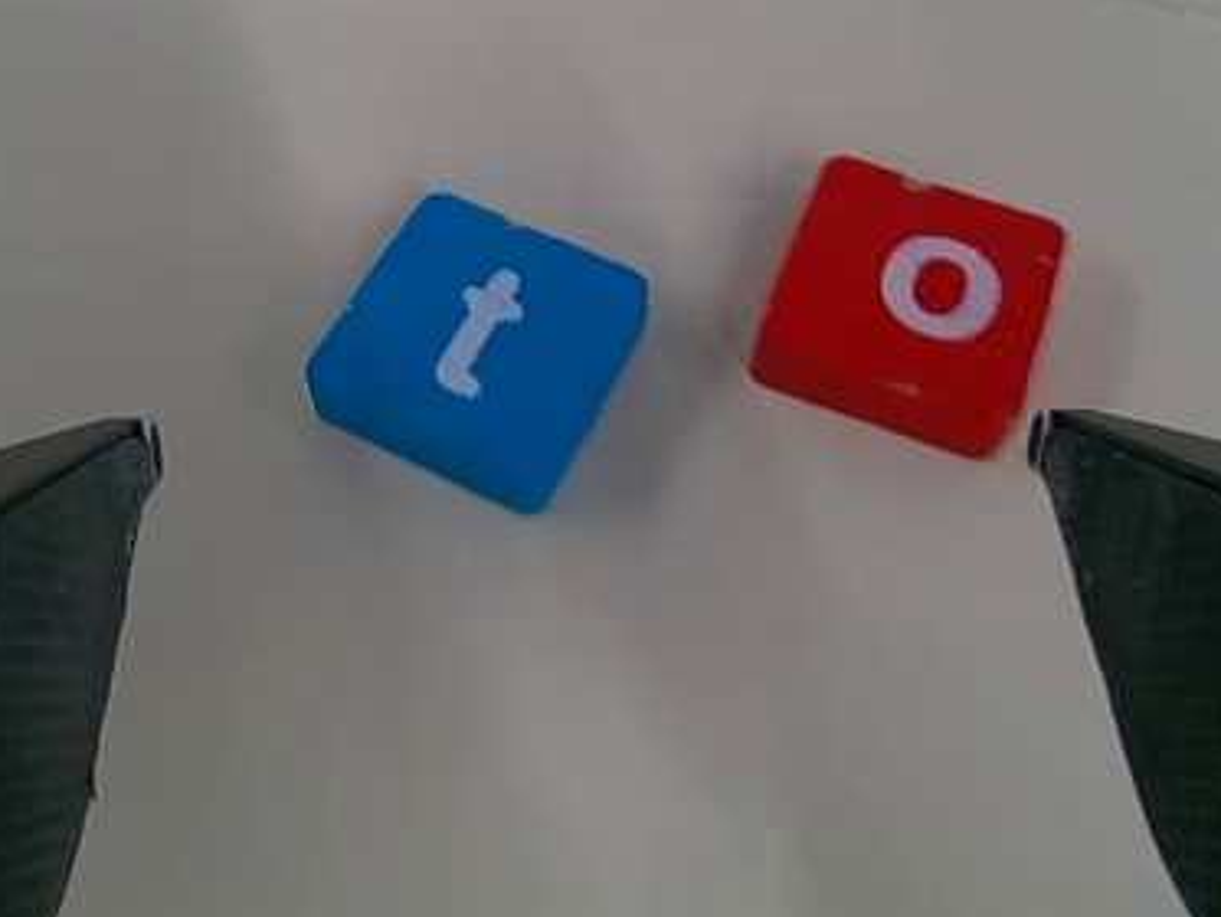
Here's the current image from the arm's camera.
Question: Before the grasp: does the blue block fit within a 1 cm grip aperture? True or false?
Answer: false

